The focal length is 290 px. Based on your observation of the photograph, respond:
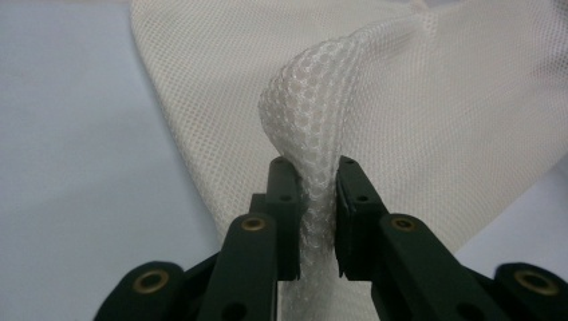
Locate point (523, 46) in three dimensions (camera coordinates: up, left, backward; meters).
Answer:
(0.111, -0.231, -0.279)

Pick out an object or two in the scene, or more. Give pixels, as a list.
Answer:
- mesh (402, 100)

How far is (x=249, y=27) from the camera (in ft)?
0.810

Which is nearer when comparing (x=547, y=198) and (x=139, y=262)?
(x=139, y=262)

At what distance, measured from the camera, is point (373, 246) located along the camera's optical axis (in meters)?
0.077

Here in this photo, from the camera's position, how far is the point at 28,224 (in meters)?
0.150

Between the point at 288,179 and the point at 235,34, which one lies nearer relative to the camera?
the point at 288,179

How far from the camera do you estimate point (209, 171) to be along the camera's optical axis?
183 mm

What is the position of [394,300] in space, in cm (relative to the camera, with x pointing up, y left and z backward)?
(-3.2, -2.5, -6.6)

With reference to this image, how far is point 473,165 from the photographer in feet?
0.747

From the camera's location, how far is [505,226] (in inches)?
9.62

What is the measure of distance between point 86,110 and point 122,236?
0.089 meters

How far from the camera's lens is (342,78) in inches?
4.06

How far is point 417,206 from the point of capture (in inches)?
7.59

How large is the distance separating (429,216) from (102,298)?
0.198 meters

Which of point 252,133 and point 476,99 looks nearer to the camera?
point 252,133

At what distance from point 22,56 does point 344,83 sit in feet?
0.720

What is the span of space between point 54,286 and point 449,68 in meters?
0.313
